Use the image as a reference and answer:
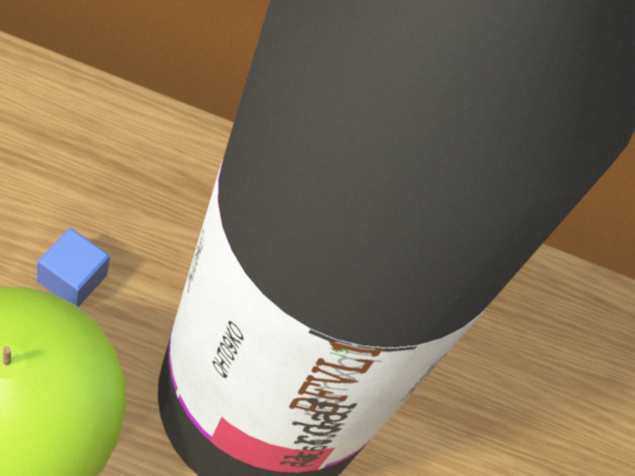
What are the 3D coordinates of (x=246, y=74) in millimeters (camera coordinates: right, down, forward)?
(-93, -214, 1413)

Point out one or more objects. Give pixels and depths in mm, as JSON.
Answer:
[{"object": "cube", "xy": [72, 267], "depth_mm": 425}]

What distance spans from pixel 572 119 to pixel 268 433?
0.18 meters

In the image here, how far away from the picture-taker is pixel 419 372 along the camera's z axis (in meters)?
0.32

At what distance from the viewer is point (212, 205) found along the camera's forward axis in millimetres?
308

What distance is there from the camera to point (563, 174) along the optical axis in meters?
0.22

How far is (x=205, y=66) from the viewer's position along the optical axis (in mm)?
1404

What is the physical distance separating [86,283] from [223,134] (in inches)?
4.25

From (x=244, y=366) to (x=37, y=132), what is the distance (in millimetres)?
200

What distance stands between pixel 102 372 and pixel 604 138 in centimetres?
20.1

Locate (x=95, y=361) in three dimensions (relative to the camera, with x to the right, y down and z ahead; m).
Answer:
(-0.075, 0.042, 0.362)

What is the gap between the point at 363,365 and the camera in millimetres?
298

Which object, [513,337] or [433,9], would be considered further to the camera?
[513,337]

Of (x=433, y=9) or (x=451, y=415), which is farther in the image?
(x=451, y=415)

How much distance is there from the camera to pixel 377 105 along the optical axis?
21.5 cm

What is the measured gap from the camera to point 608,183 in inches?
57.87

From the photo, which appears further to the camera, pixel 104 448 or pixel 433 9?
pixel 104 448

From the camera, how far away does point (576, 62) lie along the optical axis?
20.9 centimetres
